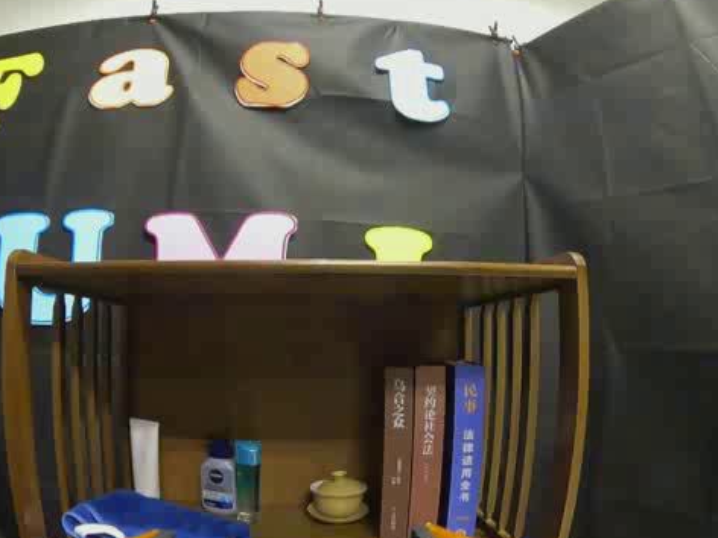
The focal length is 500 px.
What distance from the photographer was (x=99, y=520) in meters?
0.41

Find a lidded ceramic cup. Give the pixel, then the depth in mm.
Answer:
(339, 497), 609 mm

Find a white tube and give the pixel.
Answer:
(146, 458)

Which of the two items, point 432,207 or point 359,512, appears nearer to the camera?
point 359,512

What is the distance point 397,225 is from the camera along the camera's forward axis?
3.986 feet

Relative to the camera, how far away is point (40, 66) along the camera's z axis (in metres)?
1.17

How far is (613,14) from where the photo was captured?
110.3 cm

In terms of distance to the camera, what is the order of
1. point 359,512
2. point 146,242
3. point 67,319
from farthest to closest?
point 146,242
point 359,512
point 67,319

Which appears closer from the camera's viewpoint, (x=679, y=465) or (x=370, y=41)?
(x=679, y=465)

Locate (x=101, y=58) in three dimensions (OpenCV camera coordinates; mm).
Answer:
(-730, -751, 1219)

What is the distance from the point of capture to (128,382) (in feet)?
2.25

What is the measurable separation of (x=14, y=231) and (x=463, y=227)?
112.8 cm

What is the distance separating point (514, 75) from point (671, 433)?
1.25m

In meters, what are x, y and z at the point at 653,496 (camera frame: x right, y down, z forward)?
(0.625, 0.498, 0.788)

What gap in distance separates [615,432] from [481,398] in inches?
22.49

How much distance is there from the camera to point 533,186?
1304mm

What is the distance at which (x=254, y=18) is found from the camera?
1.36 m

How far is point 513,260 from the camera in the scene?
1245 mm

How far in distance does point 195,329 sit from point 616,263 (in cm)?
88.6
